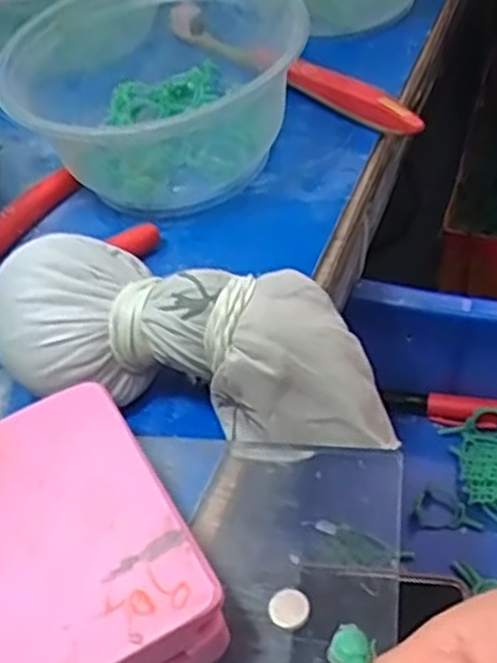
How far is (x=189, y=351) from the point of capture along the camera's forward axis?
265 millimetres

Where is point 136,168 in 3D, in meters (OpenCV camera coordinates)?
(-0.051, -0.074, 0.368)

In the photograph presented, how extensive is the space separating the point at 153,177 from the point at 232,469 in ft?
0.524

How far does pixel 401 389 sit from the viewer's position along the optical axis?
1.443ft

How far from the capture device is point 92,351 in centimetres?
26.8

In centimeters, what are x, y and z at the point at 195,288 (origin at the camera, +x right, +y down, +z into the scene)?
(-1.8, -1.4, 26.3)

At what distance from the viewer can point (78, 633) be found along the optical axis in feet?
0.656

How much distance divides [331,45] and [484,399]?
21.0 centimetres

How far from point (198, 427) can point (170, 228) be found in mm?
116

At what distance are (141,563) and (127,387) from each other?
0.277 ft

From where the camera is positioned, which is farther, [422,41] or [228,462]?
[422,41]

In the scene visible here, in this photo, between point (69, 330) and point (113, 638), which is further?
point (69, 330)

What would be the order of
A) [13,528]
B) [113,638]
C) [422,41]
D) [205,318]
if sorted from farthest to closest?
[422,41] → [205,318] → [13,528] → [113,638]

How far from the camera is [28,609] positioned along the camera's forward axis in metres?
0.207

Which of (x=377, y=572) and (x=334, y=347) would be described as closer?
(x=377, y=572)

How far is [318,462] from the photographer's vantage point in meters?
0.263

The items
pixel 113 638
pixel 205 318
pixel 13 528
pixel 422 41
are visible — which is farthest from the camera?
pixel 422 41

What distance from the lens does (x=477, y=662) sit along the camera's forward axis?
0.532 ft

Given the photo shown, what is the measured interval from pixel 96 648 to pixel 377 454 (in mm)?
111

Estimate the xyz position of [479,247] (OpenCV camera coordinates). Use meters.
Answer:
(0.176, -0.063, 0.609)

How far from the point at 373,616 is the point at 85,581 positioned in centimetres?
8.2

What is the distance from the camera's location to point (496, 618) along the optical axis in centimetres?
17.0

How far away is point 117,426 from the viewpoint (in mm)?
246
